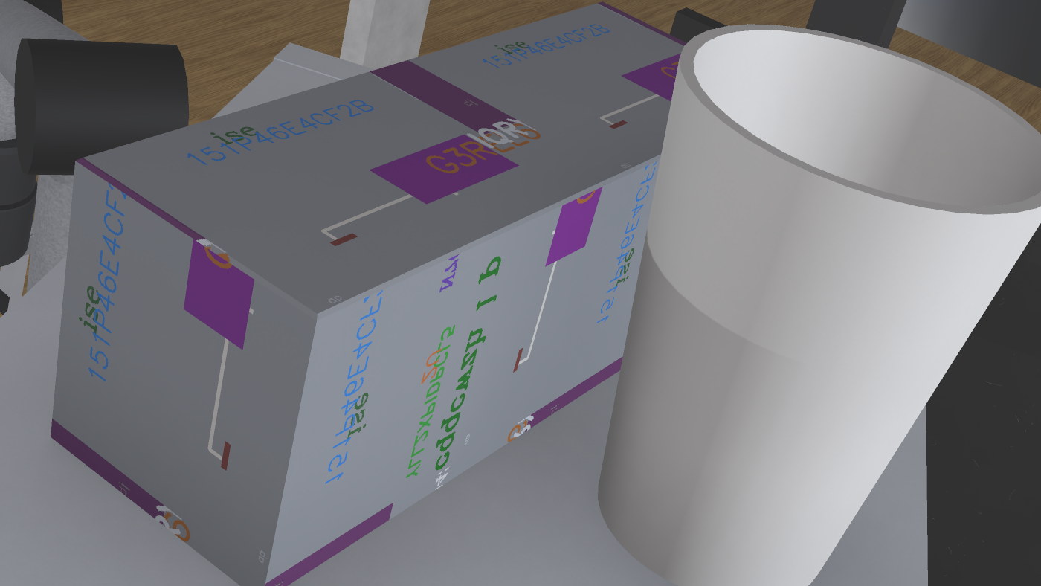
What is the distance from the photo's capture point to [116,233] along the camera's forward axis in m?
0.307

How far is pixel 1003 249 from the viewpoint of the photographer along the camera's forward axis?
11.77 inches

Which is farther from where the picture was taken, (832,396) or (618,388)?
(618,388)

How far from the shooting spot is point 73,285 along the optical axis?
1.053ft

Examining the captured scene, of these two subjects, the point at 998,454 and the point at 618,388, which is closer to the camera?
the point at 618,388

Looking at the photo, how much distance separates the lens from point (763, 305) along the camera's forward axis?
11.97 inches

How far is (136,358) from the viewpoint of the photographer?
12.43 inches

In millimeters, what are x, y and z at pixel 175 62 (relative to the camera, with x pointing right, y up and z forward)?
(-139, 93, 613)

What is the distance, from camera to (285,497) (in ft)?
0.993

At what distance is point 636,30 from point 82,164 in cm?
18.7

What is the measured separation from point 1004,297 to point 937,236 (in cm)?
104.8

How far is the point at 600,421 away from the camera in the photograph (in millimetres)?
401

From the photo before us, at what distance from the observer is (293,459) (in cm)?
29.8

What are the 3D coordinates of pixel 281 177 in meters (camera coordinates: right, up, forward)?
(-0.050, 0.024, 0.319)

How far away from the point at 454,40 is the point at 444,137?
4055mm

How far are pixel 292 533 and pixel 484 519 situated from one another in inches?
2.31

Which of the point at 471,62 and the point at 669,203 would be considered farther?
the point at 471,62
